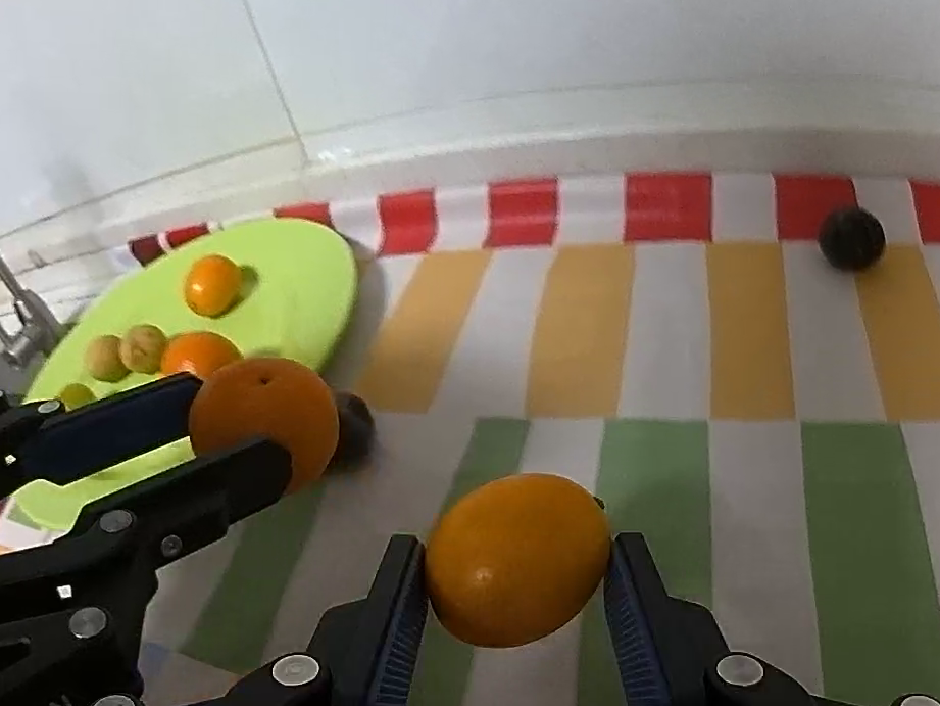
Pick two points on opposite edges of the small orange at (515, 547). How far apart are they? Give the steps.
Real size ≈ 3.1 cm
Endpoints: (498, 479), (538, 639)
Size in pixels = √((538 − 498)² + (639 − 479)²) = 165 px
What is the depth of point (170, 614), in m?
0.196
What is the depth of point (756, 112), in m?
0.272
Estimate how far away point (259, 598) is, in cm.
19.5
